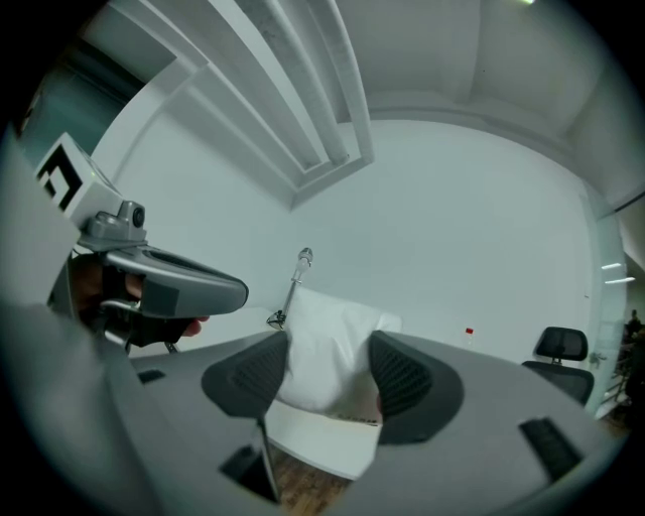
Prompt: Tell me the distance from the viewpoint to pixel (x=453, y=160). Give it in cm. Number only.
Response: 70.0

Prompt: Is pixel (x=260, y=172) at less than 130 centimetres from the camera?
Response: Yep.

Prompt: Quick one: depth of pixel (x=204, y=231)? Give it in cm. Number only.
Response: 58.1

Prompt: Distance of pixel (x=294, y=181) from the lens? Give it in cm. Number only.
Response: 105.3

Prompt: What's the length of the vector from pixel (x=314, y=120) to pixel (x=453, y=160)? Give it in cm. Number only.
Response: 87.9

